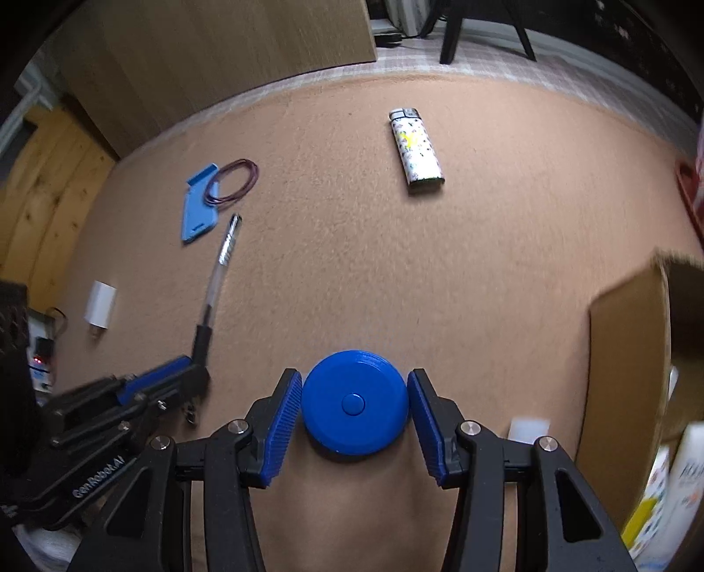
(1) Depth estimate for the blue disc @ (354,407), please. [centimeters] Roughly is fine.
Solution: I'd say 12 centimeters.
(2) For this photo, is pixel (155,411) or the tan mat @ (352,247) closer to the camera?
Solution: I'd say pixel (155,411).
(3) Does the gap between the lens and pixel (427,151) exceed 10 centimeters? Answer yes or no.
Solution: Yes.
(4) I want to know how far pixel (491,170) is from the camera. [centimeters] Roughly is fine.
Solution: Approximately 15 centimeters.
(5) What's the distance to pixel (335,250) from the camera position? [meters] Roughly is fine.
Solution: Looks like 0.16 meters.
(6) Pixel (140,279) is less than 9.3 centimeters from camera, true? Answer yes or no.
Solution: No.
